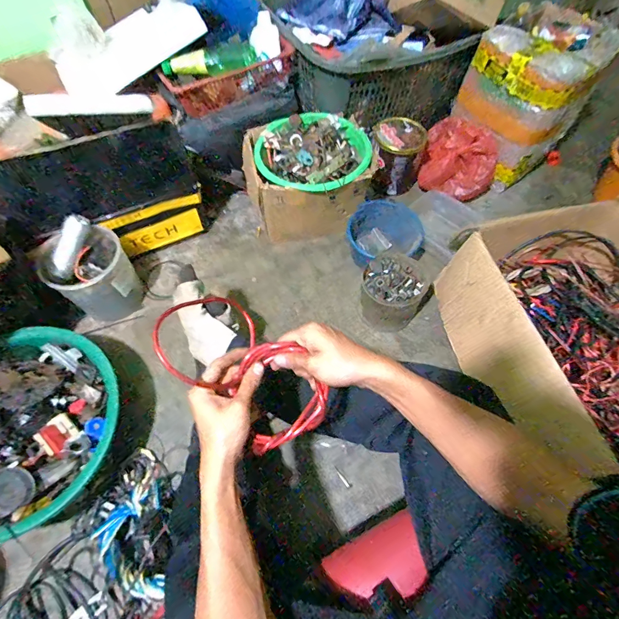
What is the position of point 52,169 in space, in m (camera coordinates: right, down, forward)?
(-0.531, -0.290, 0.757)

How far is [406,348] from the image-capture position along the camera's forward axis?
854mm

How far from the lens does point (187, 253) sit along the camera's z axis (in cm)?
99.9

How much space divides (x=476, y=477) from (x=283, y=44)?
1.049 metres

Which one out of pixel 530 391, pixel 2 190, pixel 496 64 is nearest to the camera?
pixel 530 391

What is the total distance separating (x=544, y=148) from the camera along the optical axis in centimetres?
97.7

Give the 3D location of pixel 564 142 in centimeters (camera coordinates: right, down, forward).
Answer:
(68.1, -44.5, 97.9)

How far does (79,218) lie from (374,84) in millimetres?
782

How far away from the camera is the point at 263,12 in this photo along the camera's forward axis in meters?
0.894

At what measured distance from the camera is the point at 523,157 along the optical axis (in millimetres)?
989

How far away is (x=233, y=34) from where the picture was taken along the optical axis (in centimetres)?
87.0

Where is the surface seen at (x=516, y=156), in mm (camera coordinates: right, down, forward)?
(558, -412, 986)

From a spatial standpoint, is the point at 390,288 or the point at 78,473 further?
the point at 390,288

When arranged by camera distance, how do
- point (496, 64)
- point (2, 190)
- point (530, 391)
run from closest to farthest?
1. point (530, 391)
2. point (2, 190)
3. point (496, 64)

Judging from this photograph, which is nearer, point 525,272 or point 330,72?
point 525,272

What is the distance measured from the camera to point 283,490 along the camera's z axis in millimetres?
703

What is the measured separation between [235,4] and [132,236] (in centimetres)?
59.1

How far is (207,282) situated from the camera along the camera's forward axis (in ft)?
3.210

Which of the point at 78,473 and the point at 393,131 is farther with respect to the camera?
the point at 393,131

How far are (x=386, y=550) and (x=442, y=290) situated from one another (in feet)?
1.734

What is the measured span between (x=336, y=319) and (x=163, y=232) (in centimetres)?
50.1

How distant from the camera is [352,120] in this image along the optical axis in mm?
965

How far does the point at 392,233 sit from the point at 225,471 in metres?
0.745
